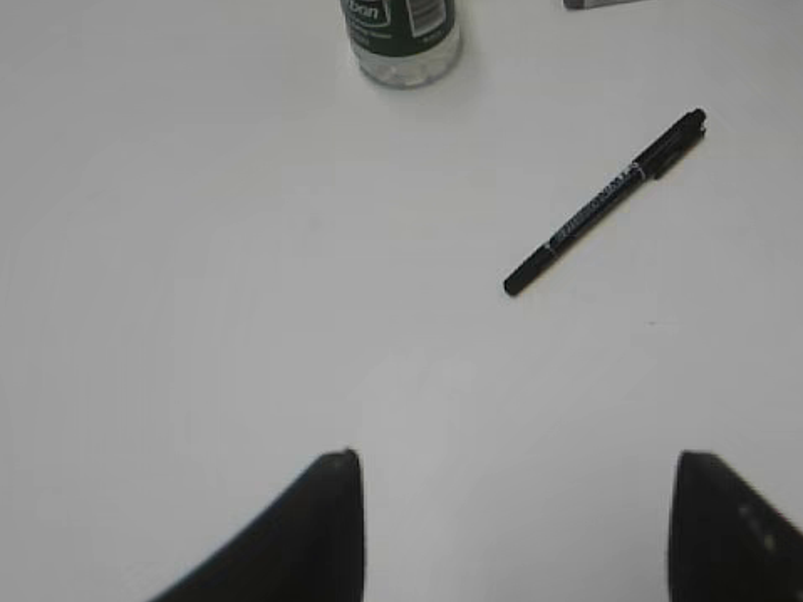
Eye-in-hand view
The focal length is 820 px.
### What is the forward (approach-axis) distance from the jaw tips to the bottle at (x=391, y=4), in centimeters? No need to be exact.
about 31 centimeters

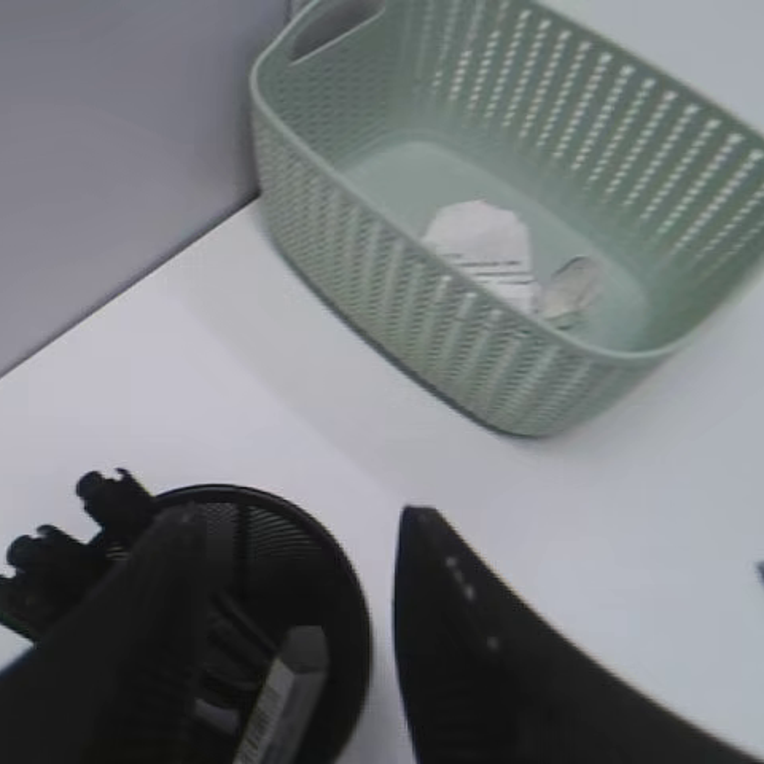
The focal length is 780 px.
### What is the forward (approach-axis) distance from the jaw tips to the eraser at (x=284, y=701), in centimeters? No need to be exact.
about 5 centimeters

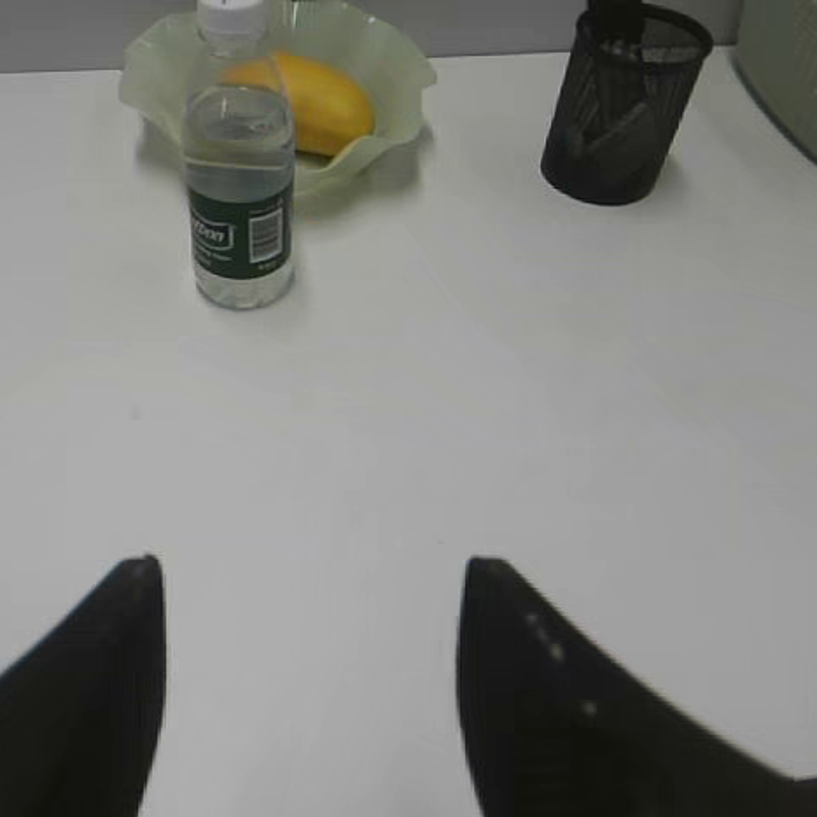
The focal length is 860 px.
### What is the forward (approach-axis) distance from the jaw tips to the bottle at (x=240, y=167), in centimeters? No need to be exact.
about 35 centimeters

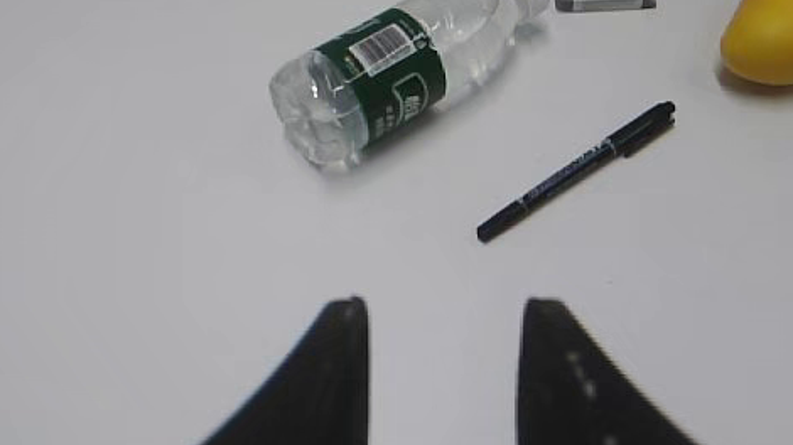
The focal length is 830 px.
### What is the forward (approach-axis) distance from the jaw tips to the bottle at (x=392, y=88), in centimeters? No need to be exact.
about 30 centimeters

